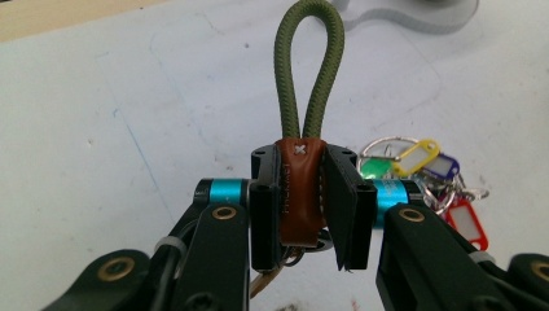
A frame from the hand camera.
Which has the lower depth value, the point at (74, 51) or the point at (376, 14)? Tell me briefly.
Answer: The closer one is the point at (74, 51).
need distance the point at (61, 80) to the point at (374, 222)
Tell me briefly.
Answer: Best guess: 0.297 m.
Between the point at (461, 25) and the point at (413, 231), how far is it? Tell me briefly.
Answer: Just about 0.418 m.
